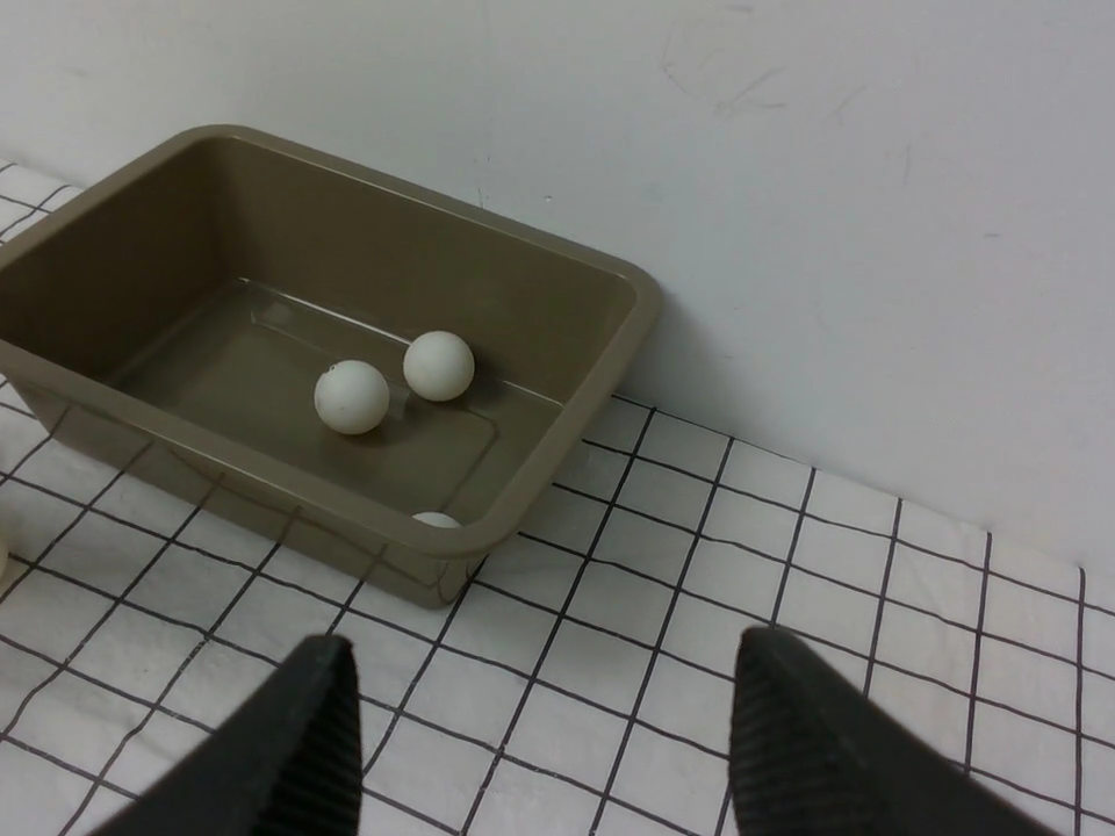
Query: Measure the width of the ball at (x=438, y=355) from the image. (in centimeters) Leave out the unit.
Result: 3.9
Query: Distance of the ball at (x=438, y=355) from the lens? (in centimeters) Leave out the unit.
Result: 57.3
